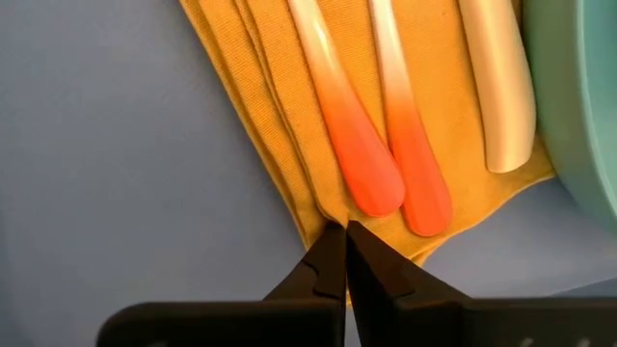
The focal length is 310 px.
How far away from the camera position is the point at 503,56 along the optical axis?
0.357ft

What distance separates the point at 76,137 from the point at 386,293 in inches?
3.57

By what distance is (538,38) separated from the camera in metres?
0.11

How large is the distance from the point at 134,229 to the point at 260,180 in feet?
0.14

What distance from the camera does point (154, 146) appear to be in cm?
9.2

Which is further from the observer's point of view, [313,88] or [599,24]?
[599,24]

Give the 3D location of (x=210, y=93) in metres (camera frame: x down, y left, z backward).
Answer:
(-0.026, 0.031, -0.096)

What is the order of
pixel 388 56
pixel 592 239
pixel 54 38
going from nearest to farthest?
1. pixel 54 38
2. pixel 388 56
3. pixel 592 239

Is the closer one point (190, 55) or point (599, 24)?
point (190, 55)

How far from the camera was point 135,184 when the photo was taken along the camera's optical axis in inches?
3.65

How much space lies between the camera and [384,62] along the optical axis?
0.10m

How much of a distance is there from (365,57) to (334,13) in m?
0.02

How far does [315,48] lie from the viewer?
0.10 metres

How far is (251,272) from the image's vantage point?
4.33 inches

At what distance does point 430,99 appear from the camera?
11.3cm

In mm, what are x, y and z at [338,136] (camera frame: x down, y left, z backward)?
(-13, -9, -104)

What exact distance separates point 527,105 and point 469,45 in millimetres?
32
